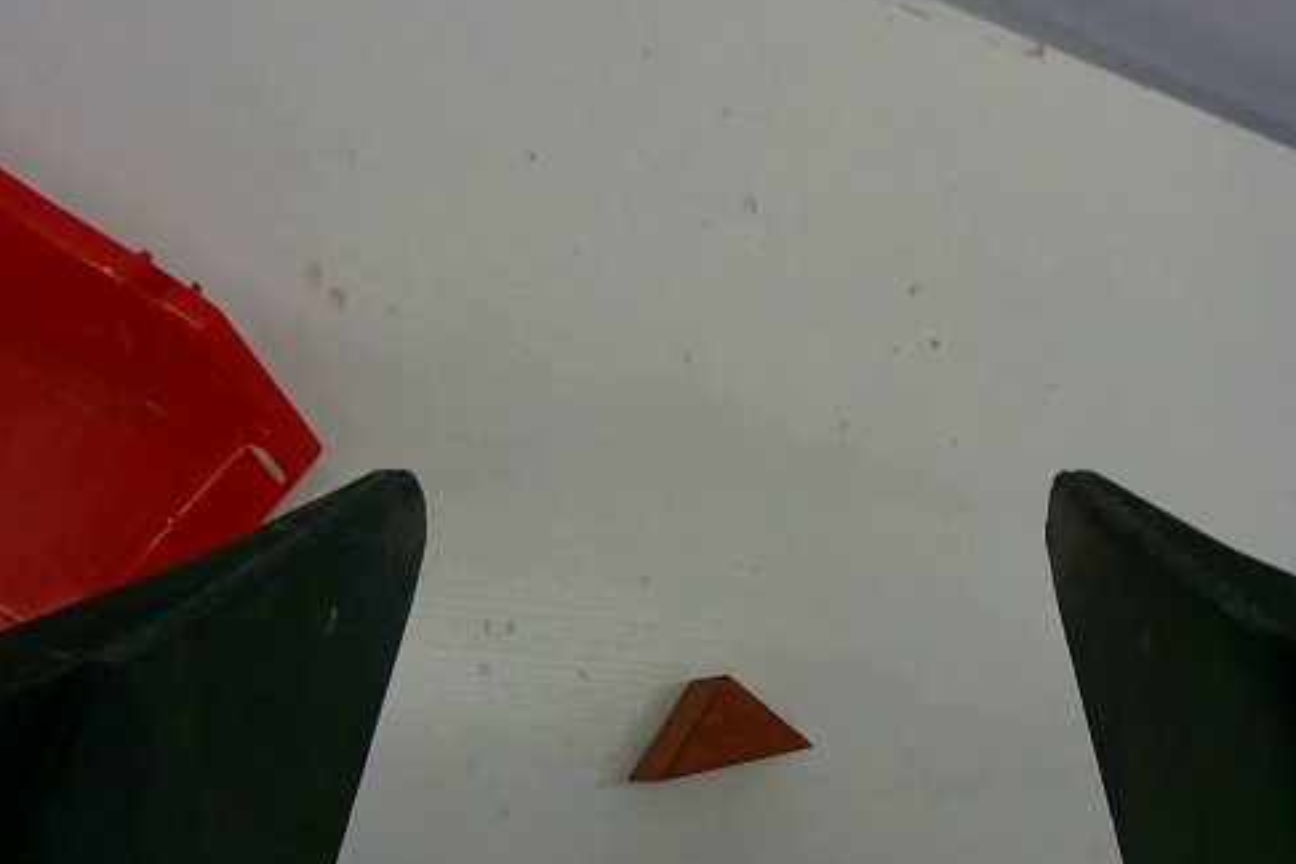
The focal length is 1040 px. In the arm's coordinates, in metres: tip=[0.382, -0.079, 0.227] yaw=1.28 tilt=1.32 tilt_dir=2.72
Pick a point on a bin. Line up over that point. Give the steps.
Bin: at (46, 390)
Going straight down, the gripper lands at: (416, 720)
Offset right in the picture ≈ -0.122 m
Offset up in the picture ≈ 0.087 m
Picture right, in the arm's axes = (cos(yaw), sin(yaw)) = (cos(1.28), sin(1.28)) = (0.287, 0.958)
Picture up, in the arm's axes = (-sin(yaw), cos(yaw)) = (-0.958, 0.287)
Move = offset right * picture right + offset up * picture up = -0.122 * (0.287, 0.958) + 0.087 * (-0.958, 0.287) = (-0.118, -0.092) m
Goal = tip + move = (0.382, -0.079) + (-0.118, -0.092) = (0.264, -0.171) m
Distance to move = sqrt((-0.118)^2 + (-0.092)^2) = 0.150 m
Lined up already (within 0.02 m)? 0.150 >= 0.02, so no
